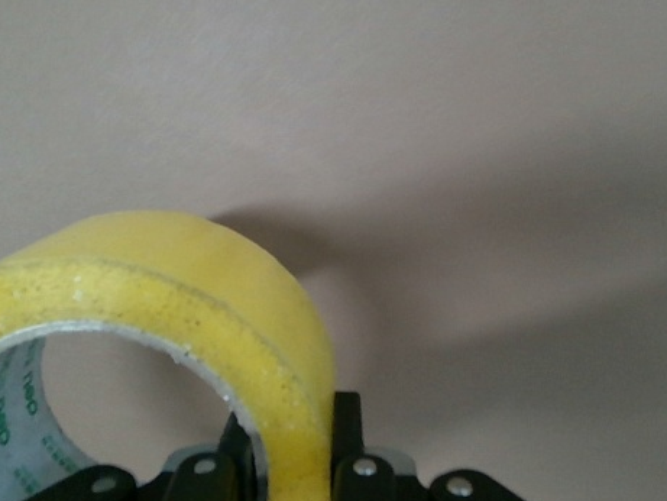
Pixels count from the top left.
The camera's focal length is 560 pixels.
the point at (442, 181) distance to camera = 20.7 centimeters
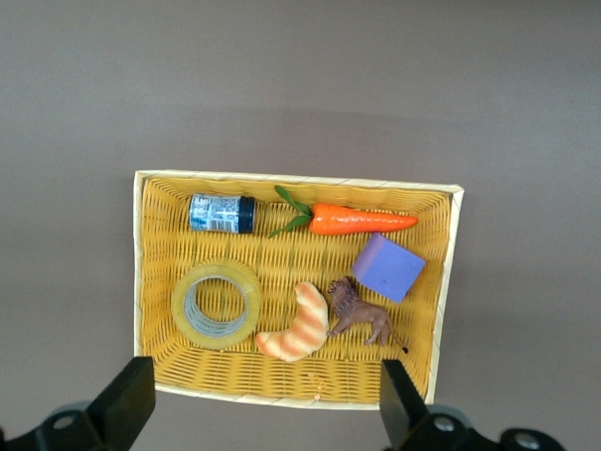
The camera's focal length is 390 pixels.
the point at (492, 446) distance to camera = 10.2 centimeters
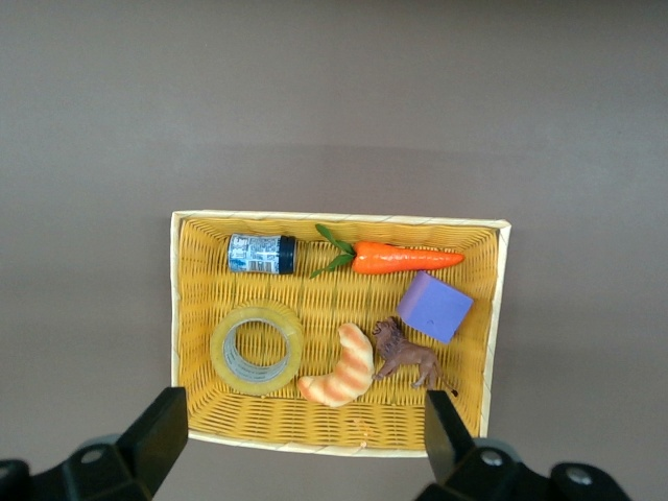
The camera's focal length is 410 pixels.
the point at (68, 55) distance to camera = 51.1 centimeters
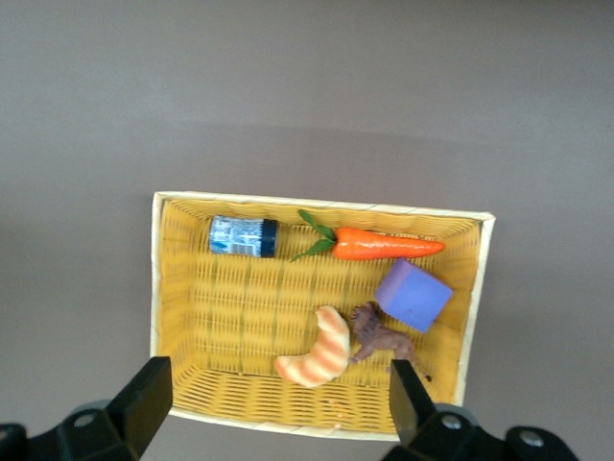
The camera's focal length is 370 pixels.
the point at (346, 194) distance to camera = 48.0 centimeters
